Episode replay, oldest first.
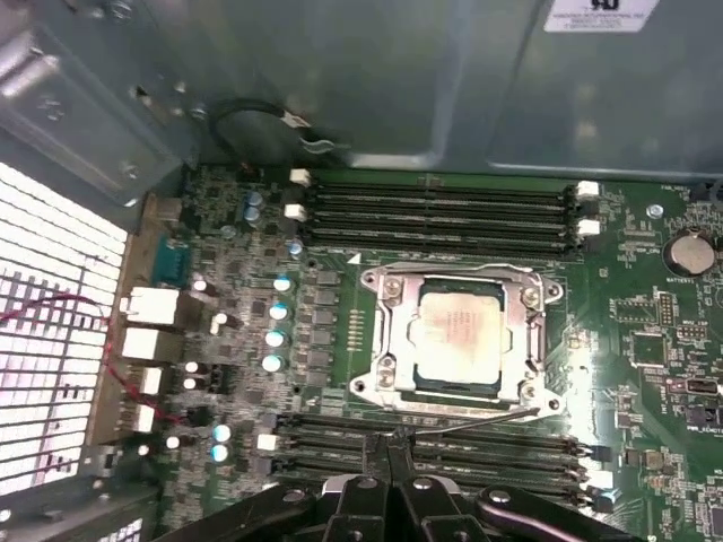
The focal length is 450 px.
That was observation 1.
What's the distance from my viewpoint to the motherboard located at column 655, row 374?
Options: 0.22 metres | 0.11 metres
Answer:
0.22 metres
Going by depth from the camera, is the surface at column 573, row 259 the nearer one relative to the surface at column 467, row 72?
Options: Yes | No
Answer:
No
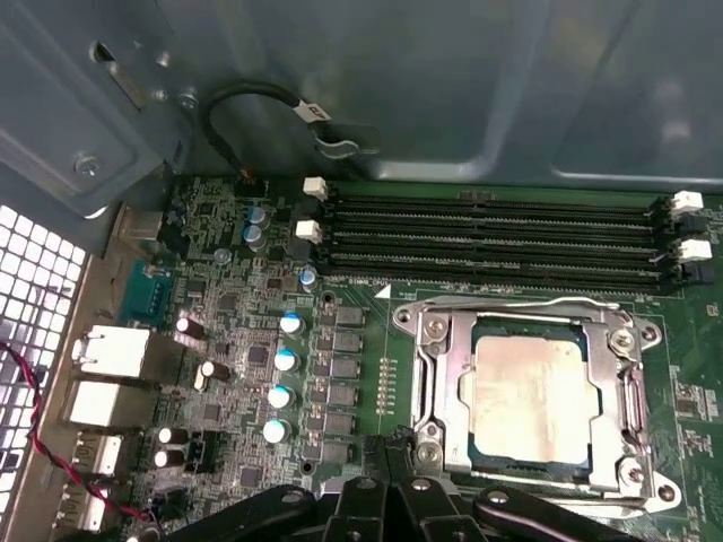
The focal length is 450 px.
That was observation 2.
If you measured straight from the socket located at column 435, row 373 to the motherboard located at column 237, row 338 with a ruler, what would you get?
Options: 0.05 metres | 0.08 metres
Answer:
0.08 metres
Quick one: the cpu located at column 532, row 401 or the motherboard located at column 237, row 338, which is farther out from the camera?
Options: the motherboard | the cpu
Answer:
the motherboard
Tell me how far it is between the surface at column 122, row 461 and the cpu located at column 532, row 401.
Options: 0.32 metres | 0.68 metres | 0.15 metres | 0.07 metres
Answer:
0.15 metres
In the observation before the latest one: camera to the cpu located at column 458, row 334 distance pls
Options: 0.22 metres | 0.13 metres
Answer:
0.22 metres
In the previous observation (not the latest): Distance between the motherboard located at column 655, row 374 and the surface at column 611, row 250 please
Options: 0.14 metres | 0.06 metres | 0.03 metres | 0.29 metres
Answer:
0.06 metres
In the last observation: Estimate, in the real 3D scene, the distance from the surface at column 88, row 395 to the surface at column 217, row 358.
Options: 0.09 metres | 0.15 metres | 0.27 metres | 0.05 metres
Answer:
0.05 metres
